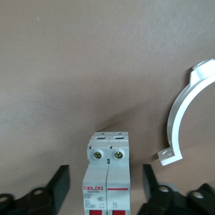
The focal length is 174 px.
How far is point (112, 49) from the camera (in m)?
0.162
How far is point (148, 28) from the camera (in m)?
0.156
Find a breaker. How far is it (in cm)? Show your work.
Position in the image: (107, 179)
Edge pixels: (85, 173), (129, 173)
Size in pixels = 129 - 85 = 44 px
True size ~ 3.4 cm
Depth = focal length * true size / size in pixels = 174 * 3.4 / 44 = 13.4 cm
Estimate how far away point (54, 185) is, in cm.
12.1
